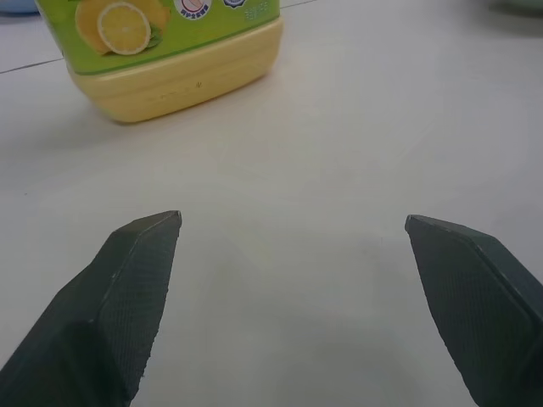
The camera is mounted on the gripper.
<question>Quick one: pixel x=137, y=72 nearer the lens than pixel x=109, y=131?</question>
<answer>yes</answer>
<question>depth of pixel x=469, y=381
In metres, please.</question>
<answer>0.069 meters</answer>
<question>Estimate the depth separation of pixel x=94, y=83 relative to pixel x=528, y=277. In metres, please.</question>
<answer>0.114 meters</answer>
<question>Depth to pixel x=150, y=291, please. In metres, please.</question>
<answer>0.076 meters</answer>
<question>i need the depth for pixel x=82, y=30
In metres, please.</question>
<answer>0.160 meters</answer>
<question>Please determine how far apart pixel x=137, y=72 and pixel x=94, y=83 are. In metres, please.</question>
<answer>0.023 meters</answer>
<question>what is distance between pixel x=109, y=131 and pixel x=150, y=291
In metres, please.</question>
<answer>0.164 meters</answer>
